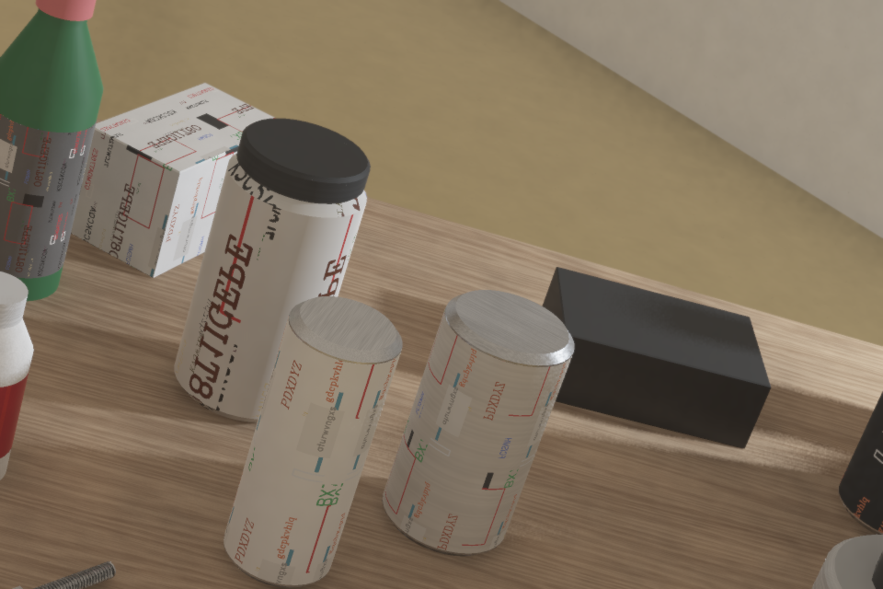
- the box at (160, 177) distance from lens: 112.2 cm
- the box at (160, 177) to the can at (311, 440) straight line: 29.1 cm
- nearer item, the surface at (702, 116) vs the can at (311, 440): the can at (311, 440)
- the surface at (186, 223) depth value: 115.1 cm
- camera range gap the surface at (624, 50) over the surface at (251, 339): 307.9 cm
